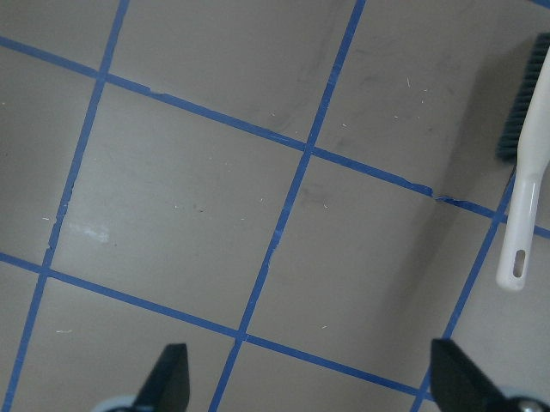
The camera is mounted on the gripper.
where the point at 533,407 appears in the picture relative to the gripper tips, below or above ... below
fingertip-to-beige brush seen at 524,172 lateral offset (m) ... 0.237 right
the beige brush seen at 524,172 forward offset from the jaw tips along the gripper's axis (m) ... 0.253
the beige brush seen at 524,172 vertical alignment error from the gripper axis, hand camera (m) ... 0.068 up
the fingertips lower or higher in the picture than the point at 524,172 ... lower
